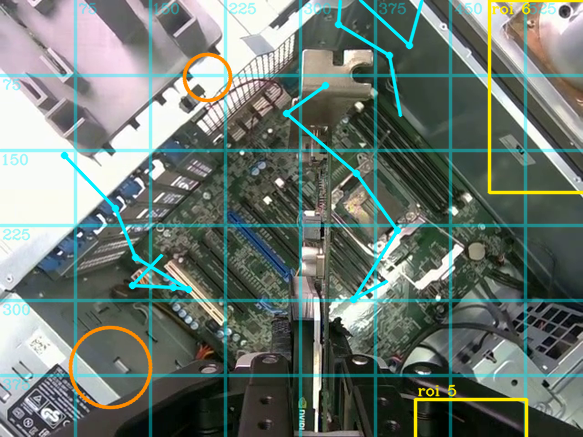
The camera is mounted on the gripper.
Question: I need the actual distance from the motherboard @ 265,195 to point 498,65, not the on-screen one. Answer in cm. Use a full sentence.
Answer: As the crow flies, the motherboard @ 265,195 to point 498,65 is 23 centimeters.

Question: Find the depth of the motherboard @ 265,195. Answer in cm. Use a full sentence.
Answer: The motherboard @ 265,195 lies at roughly 38 centimeters from the camera.

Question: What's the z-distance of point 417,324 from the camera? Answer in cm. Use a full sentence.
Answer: In this image, the depth of point 417,324 is roughly 39 centimeters.

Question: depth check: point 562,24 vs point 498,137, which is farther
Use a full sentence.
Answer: Comparing how far point 562,24 and point 498,137 are from the camera, the farther is point 562,24.

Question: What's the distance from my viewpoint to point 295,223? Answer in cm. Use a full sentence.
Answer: The z-distance from the camera to point 295,223 is 38 centimeters.

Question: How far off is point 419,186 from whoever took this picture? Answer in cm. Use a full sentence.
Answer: The estimated depth of point 419,186 from the camera is 38 centimeters.

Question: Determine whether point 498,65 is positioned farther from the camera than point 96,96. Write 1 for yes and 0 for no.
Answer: 0

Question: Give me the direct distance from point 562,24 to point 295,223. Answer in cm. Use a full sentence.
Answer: Measured in 3D, the distance from point 562,24 to point 295,223 is 37 centimeters.

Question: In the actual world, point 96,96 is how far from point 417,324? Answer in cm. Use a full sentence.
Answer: In the real scene, point 96,96 and point 417,324 are separated by 43 centimeters, point to point.

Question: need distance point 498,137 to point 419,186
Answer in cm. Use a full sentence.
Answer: The vector from point 498,137 to point 419,186 has a length of 11 centimeters.

